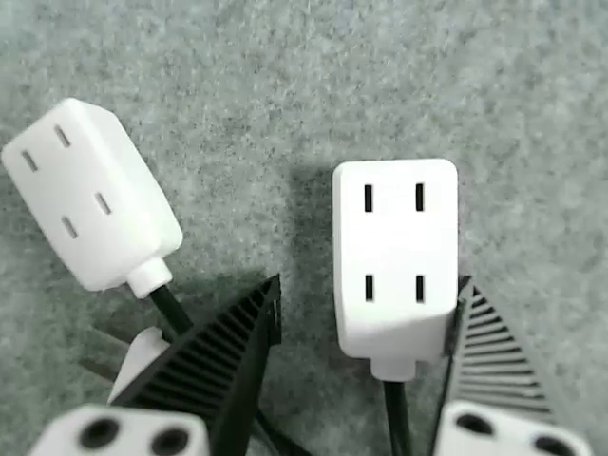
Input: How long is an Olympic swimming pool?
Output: An Olympic swimming pool is 50 metres long.
Input: Tell me how far into the scene the white plastic outlet block at x=394, y=257 sits, measured from the camera. Answer in inches. Tell me briefly.
Output: Approximately 4.0 in.
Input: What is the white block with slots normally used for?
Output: Plugging in electrical devices
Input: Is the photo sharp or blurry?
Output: Slightly soft and grainy
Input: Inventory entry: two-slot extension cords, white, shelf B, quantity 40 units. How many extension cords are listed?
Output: The entry lists 40 units.
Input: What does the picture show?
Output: Two white extension cord outlets with dark cords lie on a grey, felt-like surface, with black ridged gripper fingers at the bottom.
